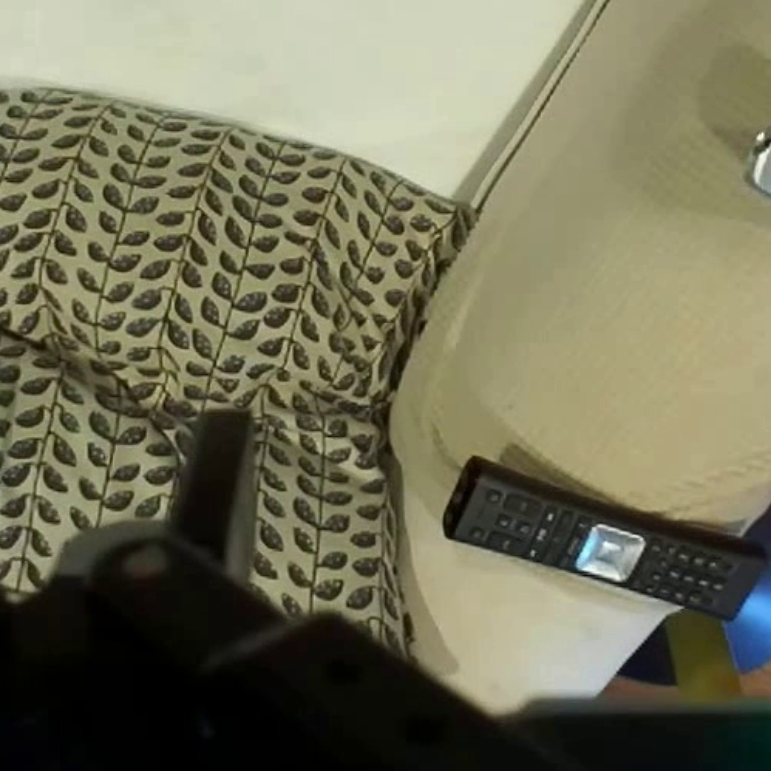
**Question:** To centre the black remote in a zoomed-in view, which direction should the view window pan, left or right?
**Answer:** right

**Question:** For a grab at the centre of this view, which way should the robot correct to get the black remote, right or left?
**Answer:** right

